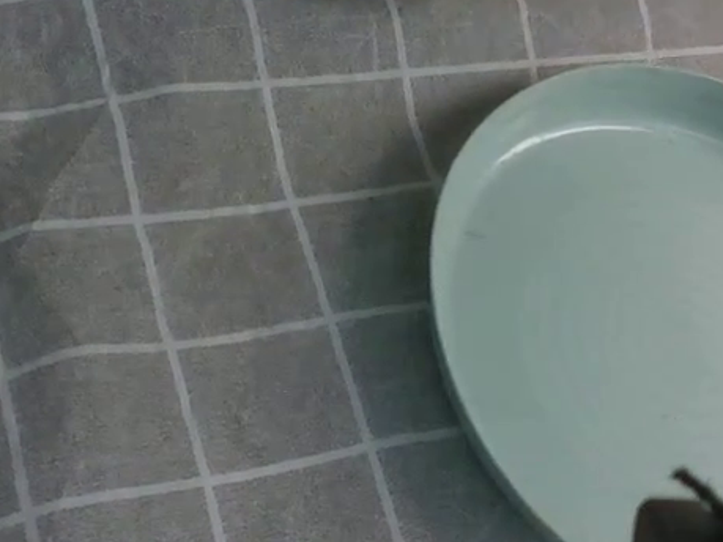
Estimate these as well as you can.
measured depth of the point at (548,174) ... 18 inches.
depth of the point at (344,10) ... 18 inches.
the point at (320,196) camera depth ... 17 inches.
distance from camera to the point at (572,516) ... 16 inches.
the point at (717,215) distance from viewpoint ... 19 inches.
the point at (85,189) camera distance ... 16 inches.
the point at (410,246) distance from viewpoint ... 17 inches.
